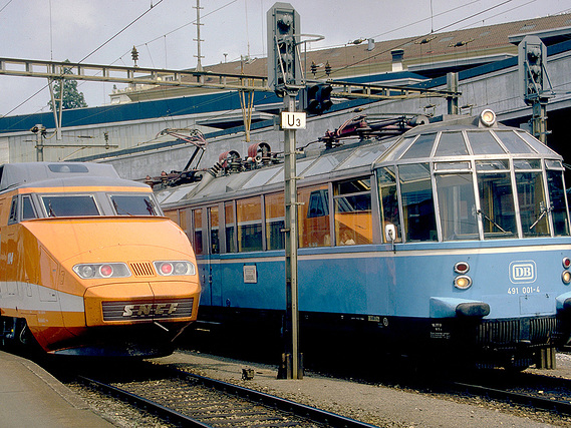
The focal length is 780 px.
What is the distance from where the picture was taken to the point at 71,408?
26.2ft

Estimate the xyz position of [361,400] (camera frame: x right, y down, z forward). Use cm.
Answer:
(92, 226, 939)

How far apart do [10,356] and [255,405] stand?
4.55 meters

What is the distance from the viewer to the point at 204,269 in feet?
52.2

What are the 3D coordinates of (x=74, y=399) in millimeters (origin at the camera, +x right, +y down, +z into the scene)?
(-2294, 2021, 8504)

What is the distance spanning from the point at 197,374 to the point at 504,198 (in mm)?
5224

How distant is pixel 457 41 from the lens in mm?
57878

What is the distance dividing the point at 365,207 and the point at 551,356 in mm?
3796

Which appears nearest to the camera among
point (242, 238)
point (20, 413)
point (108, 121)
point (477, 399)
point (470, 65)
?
point (20, 413)

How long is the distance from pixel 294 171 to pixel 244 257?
332 cm

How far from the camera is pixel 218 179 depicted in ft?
53.7

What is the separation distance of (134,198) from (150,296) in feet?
8.39

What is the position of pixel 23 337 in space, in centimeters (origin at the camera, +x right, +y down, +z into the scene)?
(-400, 188, 1193)

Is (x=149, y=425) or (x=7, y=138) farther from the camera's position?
(x=7, y=138)

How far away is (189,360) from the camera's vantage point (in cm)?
1389

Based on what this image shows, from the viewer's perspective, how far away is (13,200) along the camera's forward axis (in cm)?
1227

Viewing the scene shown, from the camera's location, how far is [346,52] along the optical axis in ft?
205

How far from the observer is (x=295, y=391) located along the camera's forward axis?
10140 millimetres

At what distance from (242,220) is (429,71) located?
3605 cm

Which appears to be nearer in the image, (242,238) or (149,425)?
(149,425)

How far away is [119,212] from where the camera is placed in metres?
12.3

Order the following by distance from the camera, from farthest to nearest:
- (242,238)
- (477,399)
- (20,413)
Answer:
(242,238) → (477,399) → (20,413)

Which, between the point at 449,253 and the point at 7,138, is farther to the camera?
the point at 7,138
